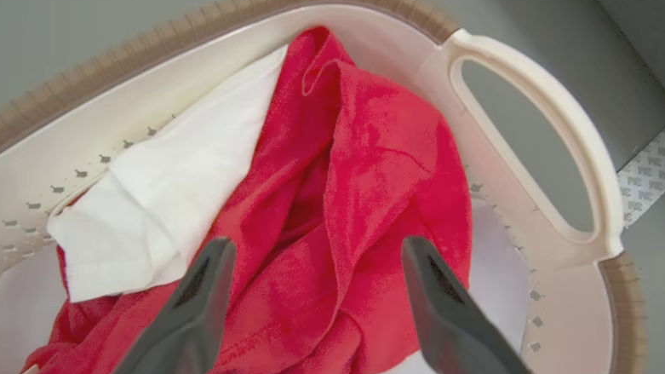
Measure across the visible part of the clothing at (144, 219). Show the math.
Actual span ≈ 13.1 cm
Opposite edges: (69, 288), (268, 108)
Span in pixels = √((268 − 69)² + (288 − 108)²) = 268 px
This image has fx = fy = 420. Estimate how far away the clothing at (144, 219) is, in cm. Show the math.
Depth = focal length × actual span / span in pixels = 420 × 13.1 / 268 = 20.5 cm
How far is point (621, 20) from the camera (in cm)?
31.5
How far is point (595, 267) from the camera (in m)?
0.17
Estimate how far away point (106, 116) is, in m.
0.18
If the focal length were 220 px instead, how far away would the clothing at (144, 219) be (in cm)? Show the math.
Depth = focal length × actual span / span in pixels = 220 × 13.1 / 268 = 10.8 cm
